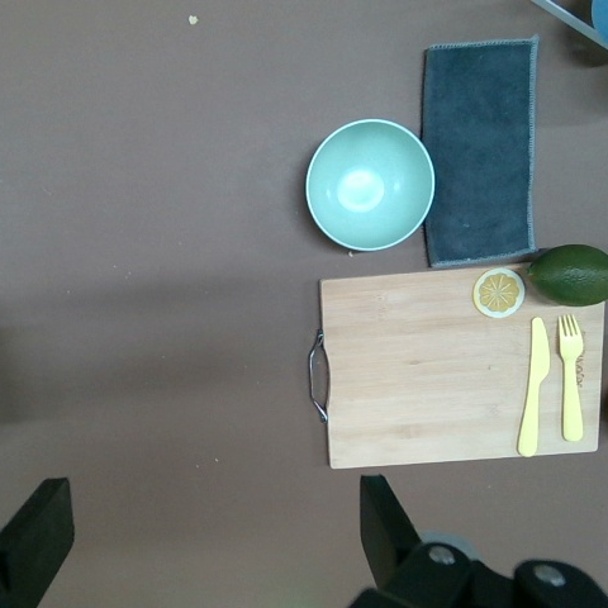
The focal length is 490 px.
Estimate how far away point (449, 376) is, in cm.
58.7
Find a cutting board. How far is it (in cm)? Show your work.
Pixel: (428, 374)
Opposite edges: (328, 372), (601, 356)
Size in the image = √((601 - 328)² + (372 - 356)²) = 273 px
Real size ≈ 32.8 cm
Distance from the camera = focal length × real size / size in the image = 490 × 32.8 / 273 = 58.9 cm
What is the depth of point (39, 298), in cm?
58.4
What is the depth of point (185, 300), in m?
0.582
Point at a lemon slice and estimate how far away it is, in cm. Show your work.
Pixel: (498, 294)
Opposite edges: (473, 292), (525, 292)
Size in the image = 525 - 473 = 52 px
Real size ≈ 6.0 cm
Distance from the camera = focal length × real size / size in the image = 490 × 6.0 / 52 = 56.5 cm
